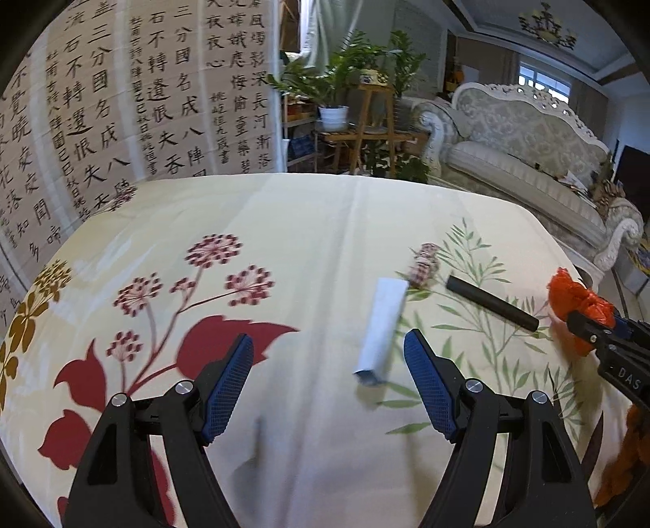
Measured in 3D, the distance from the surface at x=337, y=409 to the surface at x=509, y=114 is 2.38 m.
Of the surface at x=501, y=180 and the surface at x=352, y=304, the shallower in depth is the surface at x=352, y=304.
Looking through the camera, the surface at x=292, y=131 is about 1.28 m away.
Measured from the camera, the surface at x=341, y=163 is 1.47 m away.
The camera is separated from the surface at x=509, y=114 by 1.34 m.
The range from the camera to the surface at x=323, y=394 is 0.13 m.
